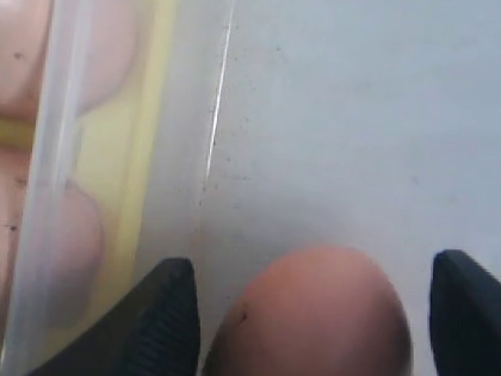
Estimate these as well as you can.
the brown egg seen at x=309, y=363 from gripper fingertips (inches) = 1.1
